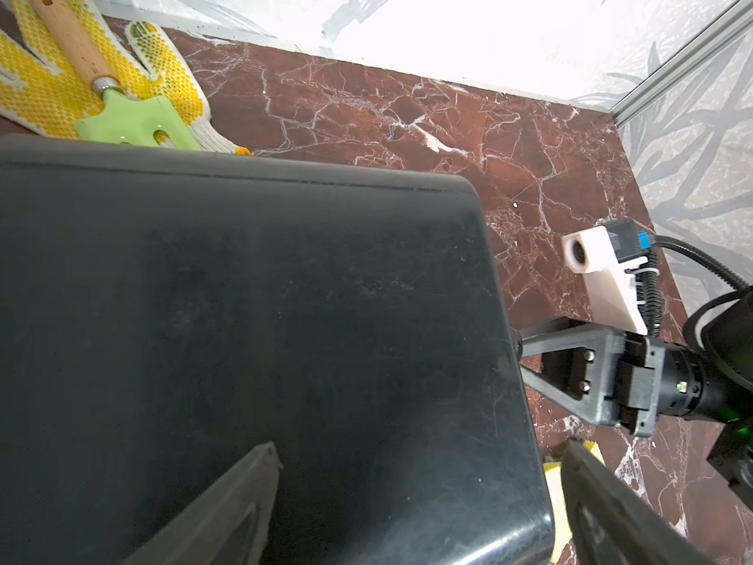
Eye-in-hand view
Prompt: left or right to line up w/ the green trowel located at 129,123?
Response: Left.

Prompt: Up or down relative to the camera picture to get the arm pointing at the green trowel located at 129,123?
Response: Up.

